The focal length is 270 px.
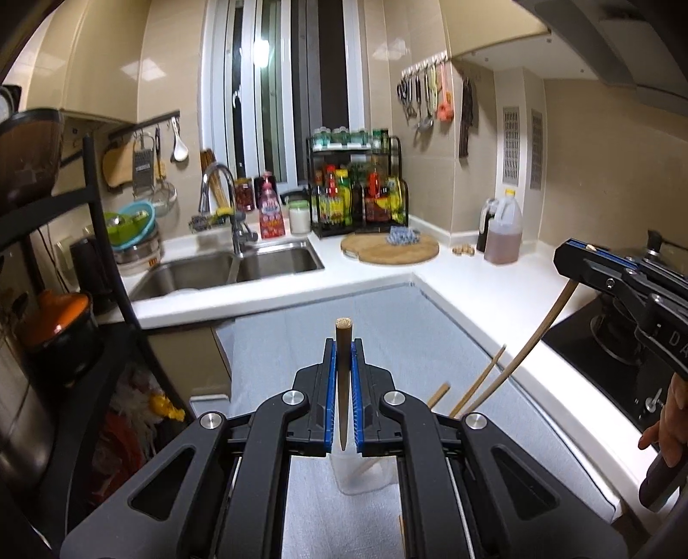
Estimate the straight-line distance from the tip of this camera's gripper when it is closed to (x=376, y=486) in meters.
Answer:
0.283

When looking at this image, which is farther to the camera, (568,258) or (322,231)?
(322,231)

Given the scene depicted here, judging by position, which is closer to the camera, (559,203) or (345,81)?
(559,203)

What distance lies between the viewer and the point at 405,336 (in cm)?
56.3

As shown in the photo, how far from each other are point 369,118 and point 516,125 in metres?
0.679

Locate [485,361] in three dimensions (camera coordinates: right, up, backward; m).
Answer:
(0.285, -0.165, -0.464)

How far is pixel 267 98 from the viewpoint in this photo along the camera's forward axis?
0.992 m

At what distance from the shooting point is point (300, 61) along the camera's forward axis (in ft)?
3.063

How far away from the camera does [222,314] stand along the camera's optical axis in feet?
2.084

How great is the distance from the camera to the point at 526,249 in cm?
82.9

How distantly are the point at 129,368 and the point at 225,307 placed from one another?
41.5 centimetres

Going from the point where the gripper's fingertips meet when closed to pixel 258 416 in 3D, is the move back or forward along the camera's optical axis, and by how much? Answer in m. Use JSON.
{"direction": "back", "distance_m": 0.062}

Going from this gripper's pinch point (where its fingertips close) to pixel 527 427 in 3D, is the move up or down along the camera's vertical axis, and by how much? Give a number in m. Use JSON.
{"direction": "down", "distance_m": 0.210}

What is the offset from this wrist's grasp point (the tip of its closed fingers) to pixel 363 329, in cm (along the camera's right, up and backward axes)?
(4.3, -7.8, -46.2)

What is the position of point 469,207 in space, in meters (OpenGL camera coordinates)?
(0.449, 0.260, -0.849)

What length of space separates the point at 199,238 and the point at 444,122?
3.625 feet

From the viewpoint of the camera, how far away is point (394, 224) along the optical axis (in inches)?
43.79

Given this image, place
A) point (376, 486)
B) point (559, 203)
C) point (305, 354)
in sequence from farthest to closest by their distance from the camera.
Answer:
point (559, 203), point (305, 354), point (376, 486)

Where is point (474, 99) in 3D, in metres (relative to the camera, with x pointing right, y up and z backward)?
(0.450, 0.625, -0.674)

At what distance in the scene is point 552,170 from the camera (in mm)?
688

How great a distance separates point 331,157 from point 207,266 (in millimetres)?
695

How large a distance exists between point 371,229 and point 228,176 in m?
0.603

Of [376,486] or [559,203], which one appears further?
[559,203]

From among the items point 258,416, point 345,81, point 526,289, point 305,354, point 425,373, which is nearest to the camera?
point 258,416

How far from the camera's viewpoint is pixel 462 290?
2.087 feet

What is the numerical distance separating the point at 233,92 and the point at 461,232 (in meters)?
1.192

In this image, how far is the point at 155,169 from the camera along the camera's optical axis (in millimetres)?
865
